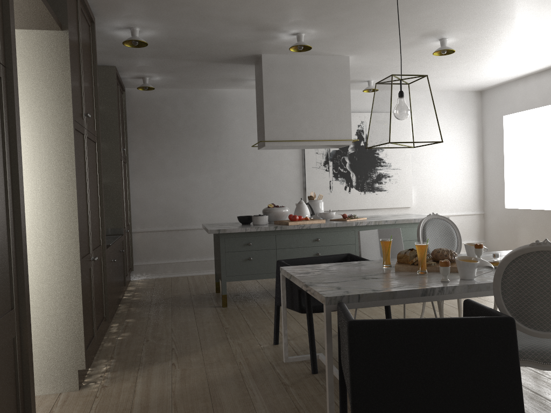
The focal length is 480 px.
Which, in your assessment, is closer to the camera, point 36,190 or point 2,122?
point 2,122

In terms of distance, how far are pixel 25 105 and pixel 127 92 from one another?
11.6ft

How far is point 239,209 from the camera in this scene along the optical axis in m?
6.22

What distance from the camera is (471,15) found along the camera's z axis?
149 inches

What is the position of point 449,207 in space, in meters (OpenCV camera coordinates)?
(2.50, 0.01, 6.87)

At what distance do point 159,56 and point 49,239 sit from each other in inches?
102

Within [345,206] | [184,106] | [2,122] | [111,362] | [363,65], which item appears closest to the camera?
[2,122]

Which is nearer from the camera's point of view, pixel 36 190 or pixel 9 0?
pixel 9 0

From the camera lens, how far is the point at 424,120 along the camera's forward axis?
675 centimetres

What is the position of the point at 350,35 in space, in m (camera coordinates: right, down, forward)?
(0.65, -1.49, 4.15)

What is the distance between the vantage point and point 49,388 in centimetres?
256

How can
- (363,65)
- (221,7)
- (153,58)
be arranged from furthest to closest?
1. (363,65)
2. (153,58)
3. (221,7)

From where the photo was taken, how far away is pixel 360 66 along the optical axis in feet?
17.3

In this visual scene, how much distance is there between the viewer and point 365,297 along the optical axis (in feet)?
6.86

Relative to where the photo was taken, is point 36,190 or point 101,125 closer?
point 36,190

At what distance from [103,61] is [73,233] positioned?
2689 mm

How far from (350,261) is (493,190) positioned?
4375mm

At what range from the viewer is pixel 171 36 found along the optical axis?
13.2ft

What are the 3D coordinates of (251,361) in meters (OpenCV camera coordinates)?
(-0.15, 0.95, 2.94)

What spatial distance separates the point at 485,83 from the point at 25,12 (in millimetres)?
5760

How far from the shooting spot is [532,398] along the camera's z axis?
2295 mm

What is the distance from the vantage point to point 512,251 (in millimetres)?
1840

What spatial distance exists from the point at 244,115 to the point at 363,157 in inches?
67.8
